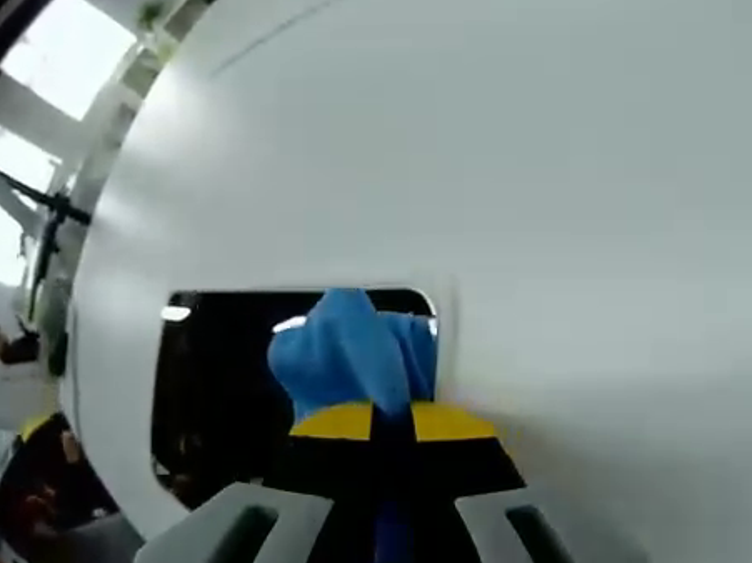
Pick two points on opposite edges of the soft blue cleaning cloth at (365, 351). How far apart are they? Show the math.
Real size: about 6.5 cm
Opposite edges: (268, 359), (435, 347)
Size in the image = sqrt((435 - 268)^2 + (359 - 347)^2) = 167 px
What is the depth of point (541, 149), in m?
0.141
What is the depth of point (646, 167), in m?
0.112
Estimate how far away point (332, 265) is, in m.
0.179
